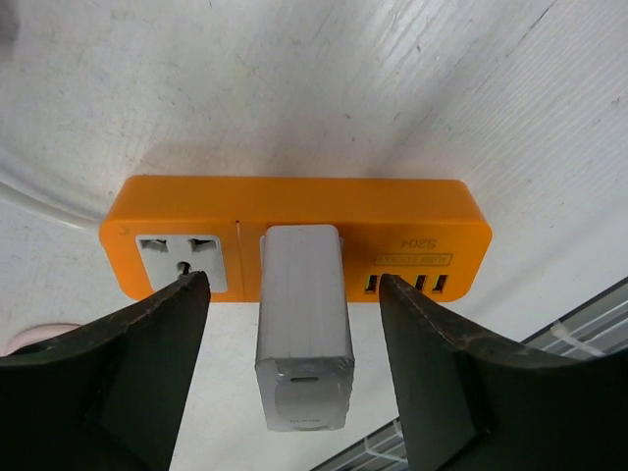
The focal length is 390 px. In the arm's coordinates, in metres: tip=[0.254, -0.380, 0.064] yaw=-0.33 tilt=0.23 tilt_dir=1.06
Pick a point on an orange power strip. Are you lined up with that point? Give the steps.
Orange power strip: at (422, 231)
Going straight down, the gripper lands at: (292, 282)
Error right in the picture ≈ 0.051 m
Error up in the picture ≈ 0.013 m
Picture right, in the arm's axes = (cos(yaw), sin(yaw)) = (cos(-0.33), sin(-0.33)) = (0.946, -0.324)
Picture up, in the arm's axes = (-sin(yaw), cos(yaw)) = (0.324, 0.946)
Move = error right × picture right + error up × picture up = 0.051 × (0.946, -0.324) + 0.013 × (0.324, 0.946) = (0.052, -0.004) m
Goal = tip + move = (0.254, -0.380) + (0.052, -0.004) = (0.306, -0.384) m
Length of the move = √(0.052² + (-0.004)²) = 0.052 m
Lined up (within 0.02 m)? 0.052 ≥ 0.02, so no
